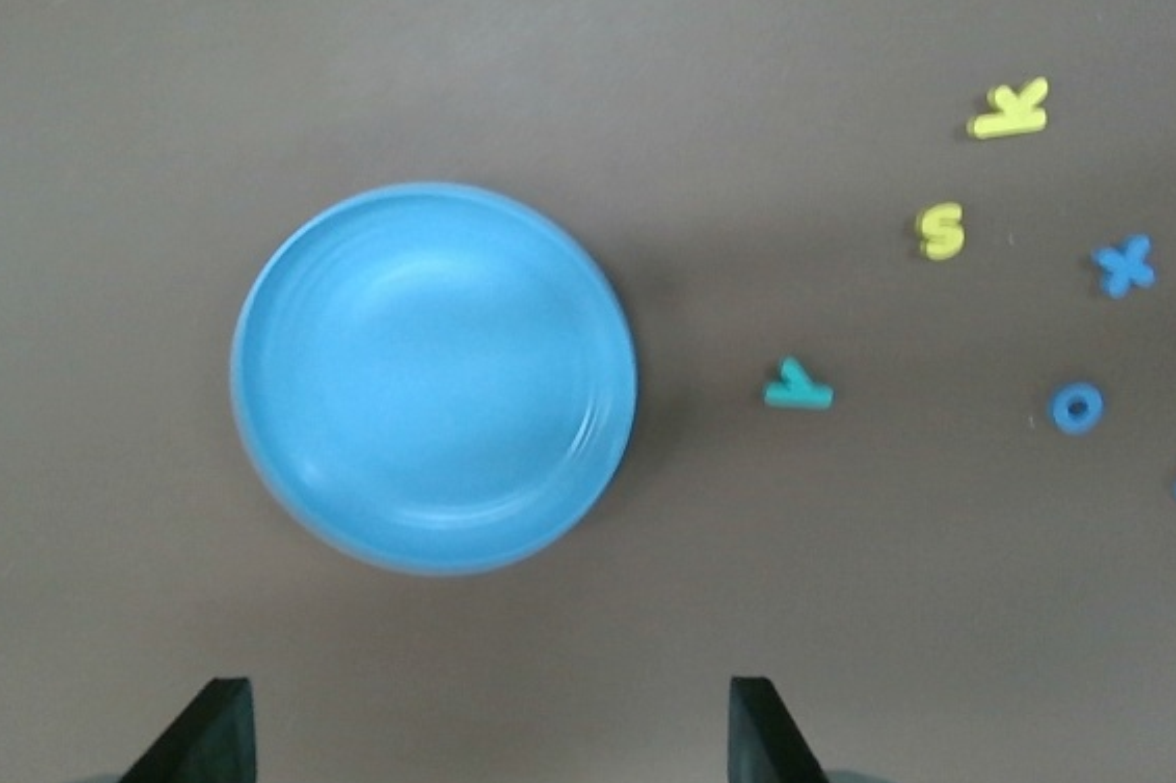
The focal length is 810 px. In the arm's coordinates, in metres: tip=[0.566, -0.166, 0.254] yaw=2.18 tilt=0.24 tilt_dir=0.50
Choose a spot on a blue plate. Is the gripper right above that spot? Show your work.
Blue plate: pixel (435, 352)
Going straight down, the gripper lands at: (535, 352)
Offset right in the picture ≈ -0.050 m
Offset up in the picture ≈ 0.001 m
Picture right, in the arm's axes = (cos(yaw), sin(yaw)) = (cos(2.18), sin(2.18)) = (-0.572, 0.820)
Picture up, in the arm's axes = (-sin(yaw), cos(yaw)) = (-0.820, -0.572)
Move = offset right × picture right + offset up × picture up = -0.050 × (-0.572, 0.820) + 0.001 × (-0.820, -0.572) = (0.028, -0.042) m
New position = tip + move = (0.566, -0.166) + (0.028, -0.042) = (0.594, -0.208) m
Distance to move = √(0.028² + (-0.042)²) = 0.050 m
Lined up (within 0.02 m)? 0.050 ≥ 0.02, so no
